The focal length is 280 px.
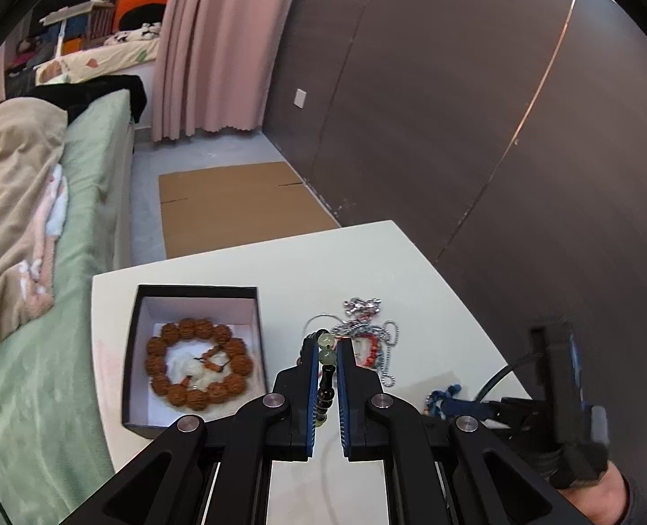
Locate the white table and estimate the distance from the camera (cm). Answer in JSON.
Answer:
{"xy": [287, 272], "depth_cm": 32.1}

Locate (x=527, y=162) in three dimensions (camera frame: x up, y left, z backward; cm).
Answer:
(23.9, -46.8, -48.2)

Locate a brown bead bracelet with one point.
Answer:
(197, 362)

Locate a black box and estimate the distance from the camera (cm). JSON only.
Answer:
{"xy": [143, 344], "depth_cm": 18.5}

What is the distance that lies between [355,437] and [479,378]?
0.940ft

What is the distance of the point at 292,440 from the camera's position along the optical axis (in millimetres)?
65

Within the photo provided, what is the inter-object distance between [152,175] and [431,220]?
123.3 cm

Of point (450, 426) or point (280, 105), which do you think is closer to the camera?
point (450, 426)

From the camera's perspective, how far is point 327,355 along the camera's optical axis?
0.121m

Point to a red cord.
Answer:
[367, 340]

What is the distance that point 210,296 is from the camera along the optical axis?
217 millimetres

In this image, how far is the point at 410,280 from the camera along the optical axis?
36.3 centimetres

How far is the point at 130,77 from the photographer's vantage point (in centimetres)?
76.1

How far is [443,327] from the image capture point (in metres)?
0.319

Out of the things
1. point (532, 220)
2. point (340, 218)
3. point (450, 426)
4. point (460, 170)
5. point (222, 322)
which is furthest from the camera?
point (340, 218)

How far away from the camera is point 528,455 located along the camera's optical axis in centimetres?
10.1

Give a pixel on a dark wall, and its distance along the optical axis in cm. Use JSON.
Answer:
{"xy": [457, 119], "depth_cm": 61.0}

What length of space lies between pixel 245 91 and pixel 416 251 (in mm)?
1455

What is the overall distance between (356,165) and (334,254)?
737 mm

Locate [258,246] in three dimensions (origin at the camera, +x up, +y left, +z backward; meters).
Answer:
(0.020, 0.080, -0.338)

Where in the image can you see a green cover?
(30, 322)

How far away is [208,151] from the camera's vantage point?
1359mm
